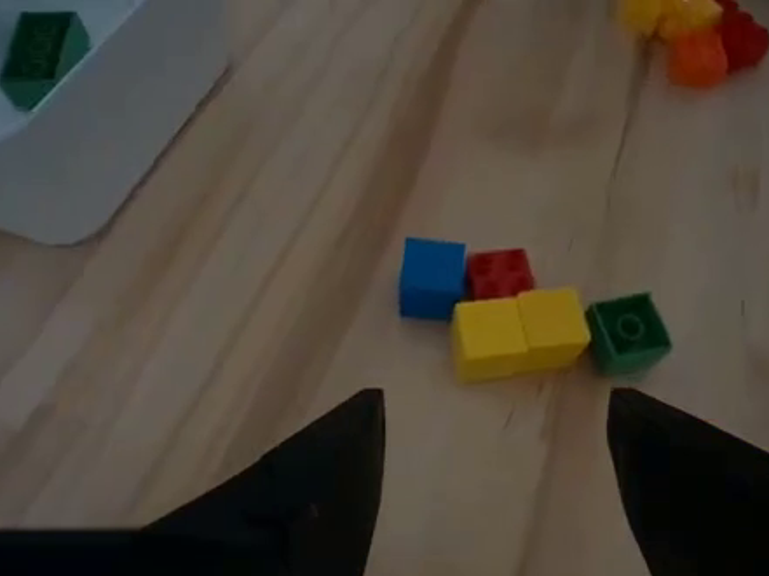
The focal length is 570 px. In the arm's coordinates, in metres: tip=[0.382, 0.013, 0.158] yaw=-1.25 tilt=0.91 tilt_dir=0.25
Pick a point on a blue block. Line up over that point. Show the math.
Blue block: at (433, 271)
Going straight down, the gripper lands at: (440, 555)
Gap right in the image: about -0.008 m
Gap up in the image: about 0.124 m
Image right, in the arm's axes = (cos(yaw), sin(yaw)) = (cos(-1.25), sin(-1.25)) = (0.315, -0.949)
Image up, in the arm's axes = (-sin(yaw), cos(yaw)) = (0.949, 0.315)
Move = gap right * image right + gap up * image up = -0.008 * (0.315, -0.949) + 0.124 * (0.949, 0.315) = (0.115, 0.047) m
New position = tip + move = (0.382, 0.013) + (0.115, 0.047) = (0.497, 0.060) m
Distance to move = sqrt(0.115^2 + 0.047^2) = 0.124 m
Lined up to begin with (within 0.02 m)? 0.124 >= 0.02, so no
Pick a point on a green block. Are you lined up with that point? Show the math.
Green block: at (630, 346)
Going straight down, the gripper lands at: (440, 555)
Gap right in the image: about 0.090 m
Gap up in the image: about 0.093 m
Image right, in the arm's axes = (cos(yaw), sin(yaw)) = (cos(-1.25), sin(-1.25)) = (0.315, -0.949)
Image up, in the arm's axes = (-sin(yaw), cos(yaw)) = (0.949, 0.315)
Move = gap right * image right + gap up * image up = 0.090 * (0.315, -0.949) + 0.093 * (0.949, 0.315) = (0.117, -0.056) m
New position = tip + move = (0.382, 0.013) + (0.117, -0.056) = (0.499, -0.043) m
Distance to move = sqrt(0.117^2 + (-0.056)^2) = 0.130 m
Lined up (within 0.02 m)? 0.130 >= 0.02, so no
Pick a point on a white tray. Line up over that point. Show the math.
White tray: at (34, 171)
Going straight down, the gripper lands at: (440, 555)
Gap right in the image: about -0.191 m
Gap up in the image: about 0.147 m
Image right, in the arm's axes = (cos(yaw), sin(yaw)) = (cos(-1.25), sin(-1.25)) = (0.315, -0.949)
Image up, in the arm's axes = (-sin(yaw), cos(yaw)) = (0.949, 0.315)
Move = gap right * image right + gap up * image up = -0.191 * (0.315, -0.949) + 0.147 * (0.949, 0.315) = (0.079, 0.228) m
New position = tip + move = (0.382, 0.013) + (0.079, 0.228) = (0.461, 0.241) m
Distance to move = sqrt(0.079^2 + 0.228^2) = 0.241 m
Lined up to begin with (within 0.02 m)? 0.241 >= 0.02, so no
